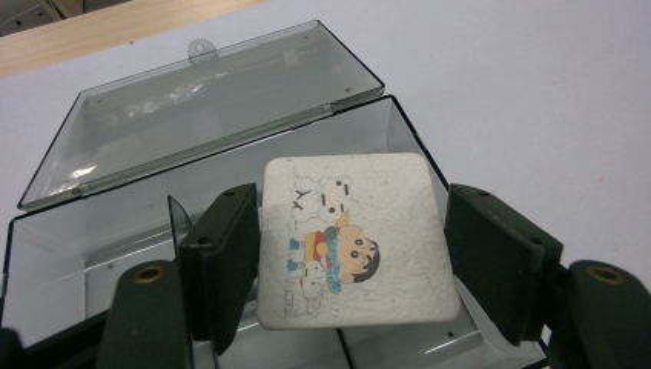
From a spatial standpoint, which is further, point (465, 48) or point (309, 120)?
point (465, 48)

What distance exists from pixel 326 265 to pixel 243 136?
3.73 inches

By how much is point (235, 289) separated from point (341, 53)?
184mm

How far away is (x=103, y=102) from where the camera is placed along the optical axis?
0.754ft

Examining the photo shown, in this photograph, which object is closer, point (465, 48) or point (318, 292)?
point (318, 292)

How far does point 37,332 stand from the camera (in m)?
0.138

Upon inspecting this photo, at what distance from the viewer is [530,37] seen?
241 mm

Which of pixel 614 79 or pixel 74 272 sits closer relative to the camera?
pixel 74 272

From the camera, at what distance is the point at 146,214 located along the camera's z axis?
17.6 cm

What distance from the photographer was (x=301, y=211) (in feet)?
0.305

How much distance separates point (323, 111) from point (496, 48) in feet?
0.522

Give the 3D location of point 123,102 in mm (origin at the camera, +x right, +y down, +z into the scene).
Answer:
(-138, -56, 228)

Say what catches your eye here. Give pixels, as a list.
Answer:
- clear smoky plastic compartment box [99,231]

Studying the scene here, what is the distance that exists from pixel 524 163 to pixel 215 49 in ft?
0.737

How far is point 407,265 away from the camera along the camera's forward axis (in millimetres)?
85

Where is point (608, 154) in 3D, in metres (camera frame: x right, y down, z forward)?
(0.165, -0.017, 0.191)

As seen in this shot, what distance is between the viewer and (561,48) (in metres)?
0.234

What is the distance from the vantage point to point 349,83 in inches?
7.41
